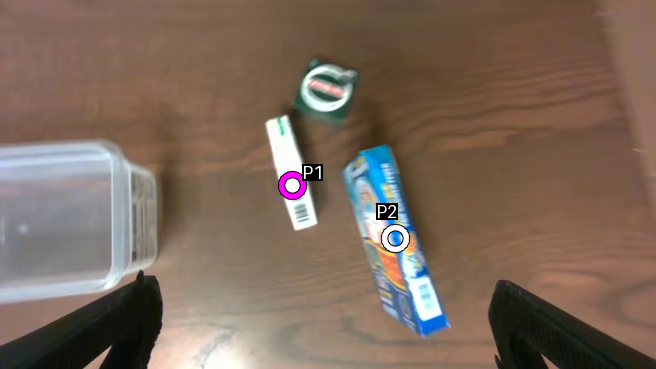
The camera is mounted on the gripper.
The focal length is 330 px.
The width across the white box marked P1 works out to 3.0cm.
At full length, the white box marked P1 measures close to 12.1cm.
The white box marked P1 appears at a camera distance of 34.8cm.
